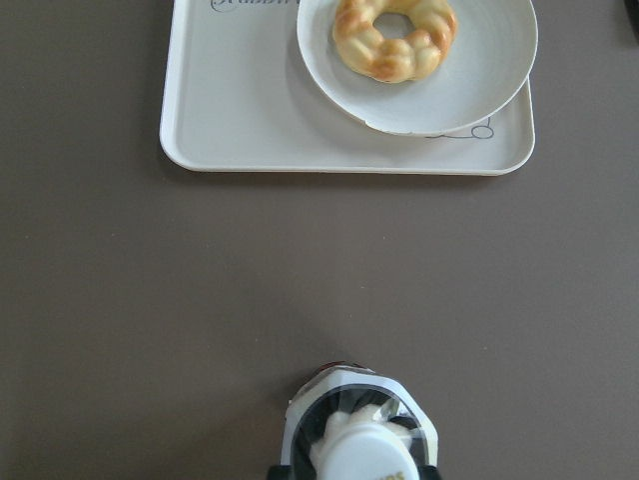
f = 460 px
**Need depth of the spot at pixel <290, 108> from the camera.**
about 401 mm

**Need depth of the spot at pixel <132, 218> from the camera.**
about 380 mm

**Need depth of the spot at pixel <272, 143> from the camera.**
about 393 mm

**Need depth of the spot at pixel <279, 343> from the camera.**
about 356 mm

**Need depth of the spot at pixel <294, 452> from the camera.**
about 181 mm

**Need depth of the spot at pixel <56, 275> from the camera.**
about 369 mm

